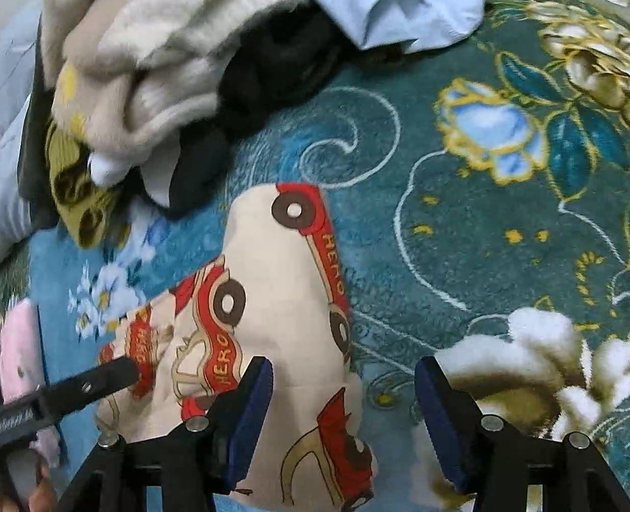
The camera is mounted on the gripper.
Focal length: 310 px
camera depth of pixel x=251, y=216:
17 centimetres
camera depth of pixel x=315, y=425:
13 centimetres
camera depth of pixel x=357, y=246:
17 centimetres
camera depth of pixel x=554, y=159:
13 centimetres
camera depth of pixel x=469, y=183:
15 centimetres
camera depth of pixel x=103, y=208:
25 centimetres
